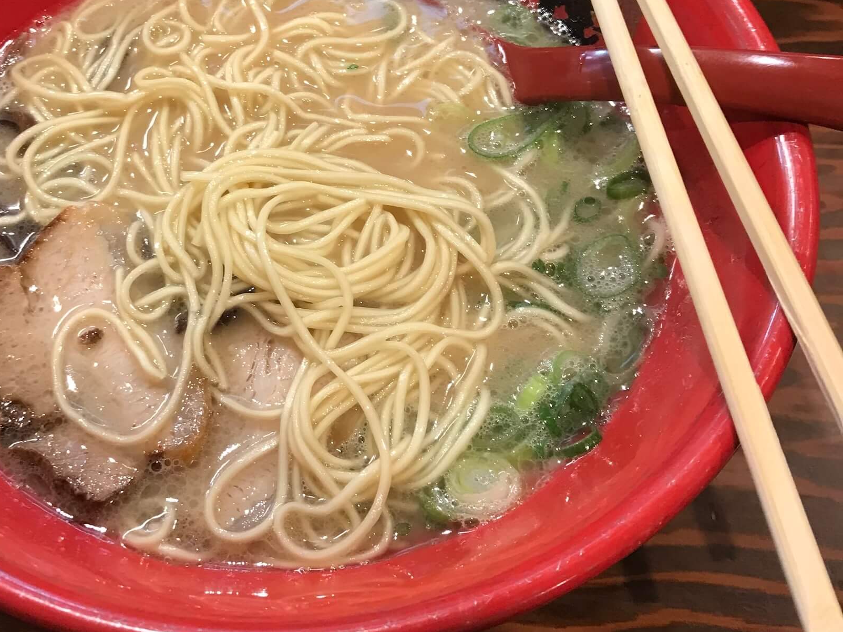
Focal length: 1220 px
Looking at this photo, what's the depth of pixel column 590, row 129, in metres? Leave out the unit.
0.261

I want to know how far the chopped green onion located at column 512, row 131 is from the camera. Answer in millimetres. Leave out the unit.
265

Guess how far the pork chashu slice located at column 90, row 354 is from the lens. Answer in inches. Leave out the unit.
9.2

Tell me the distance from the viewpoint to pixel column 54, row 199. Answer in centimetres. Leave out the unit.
25.7

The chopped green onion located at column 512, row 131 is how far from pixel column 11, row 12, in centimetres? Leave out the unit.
11.5

